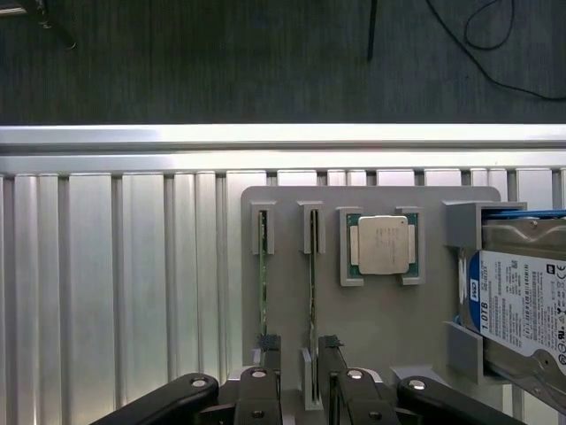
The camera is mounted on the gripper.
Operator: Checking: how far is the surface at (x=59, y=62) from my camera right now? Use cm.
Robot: About 106.5 cm.
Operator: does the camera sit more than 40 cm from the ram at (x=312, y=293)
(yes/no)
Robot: No.
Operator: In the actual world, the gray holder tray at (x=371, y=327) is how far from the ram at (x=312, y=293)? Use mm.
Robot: About 55 mm.
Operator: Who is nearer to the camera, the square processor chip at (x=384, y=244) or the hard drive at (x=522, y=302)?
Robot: The hard drive.
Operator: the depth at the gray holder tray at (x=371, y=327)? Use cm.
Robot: About 26.8 cm.
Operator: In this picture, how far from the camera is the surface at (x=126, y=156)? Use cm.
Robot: About 26.7 cm.
